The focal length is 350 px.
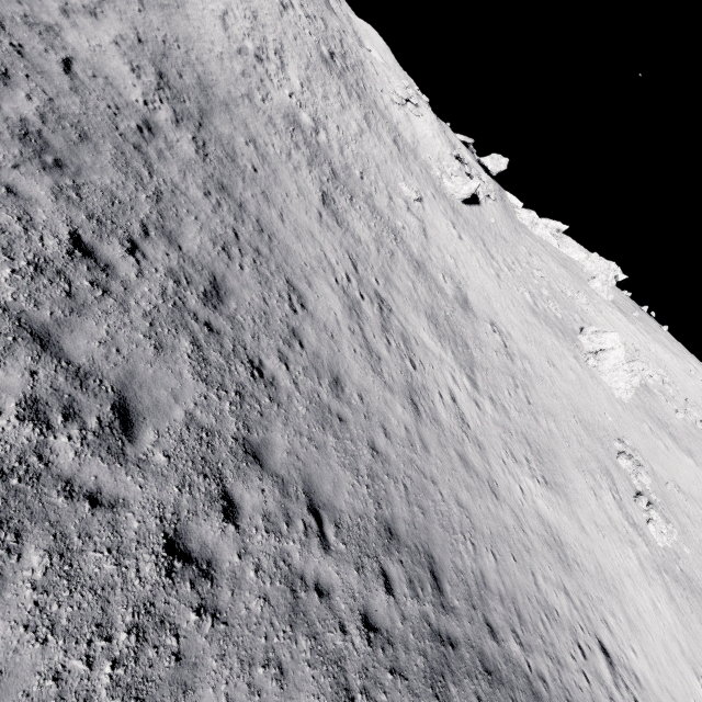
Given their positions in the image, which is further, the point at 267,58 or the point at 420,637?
the point at 267,58

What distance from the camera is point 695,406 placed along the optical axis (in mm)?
36469

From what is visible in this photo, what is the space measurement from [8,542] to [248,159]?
1399 cm

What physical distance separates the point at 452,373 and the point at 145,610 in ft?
48.3

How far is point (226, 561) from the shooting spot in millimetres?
5625

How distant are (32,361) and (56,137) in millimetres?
5770

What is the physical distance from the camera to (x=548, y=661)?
10.5 meters

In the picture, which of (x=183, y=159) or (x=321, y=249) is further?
(x=321, y=249)

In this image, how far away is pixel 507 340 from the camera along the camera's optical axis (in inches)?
921

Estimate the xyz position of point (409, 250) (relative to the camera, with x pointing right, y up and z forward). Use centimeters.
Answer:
(364, 622, 2175)

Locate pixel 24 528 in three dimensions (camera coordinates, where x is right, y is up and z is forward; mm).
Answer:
(-3908, -2121, 4203)

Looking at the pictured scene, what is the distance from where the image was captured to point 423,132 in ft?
118

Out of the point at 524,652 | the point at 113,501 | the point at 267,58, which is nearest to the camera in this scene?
the point at 113,501

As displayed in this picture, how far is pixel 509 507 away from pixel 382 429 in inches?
282

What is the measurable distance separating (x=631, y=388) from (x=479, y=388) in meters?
19.5

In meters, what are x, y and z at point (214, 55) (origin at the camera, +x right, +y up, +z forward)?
(-6.24, 13.50, 16.03)

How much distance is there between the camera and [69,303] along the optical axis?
6.03 metres

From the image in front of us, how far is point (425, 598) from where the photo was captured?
27.4 ft

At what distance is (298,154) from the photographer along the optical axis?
58.9 ft

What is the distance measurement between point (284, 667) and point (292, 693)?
0.34 m

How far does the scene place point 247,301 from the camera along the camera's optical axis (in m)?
9.51

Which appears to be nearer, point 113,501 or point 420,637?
point 113,501

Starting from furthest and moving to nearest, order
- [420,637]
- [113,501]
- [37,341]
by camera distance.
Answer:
[420,637] > [37,341] > [113,501]
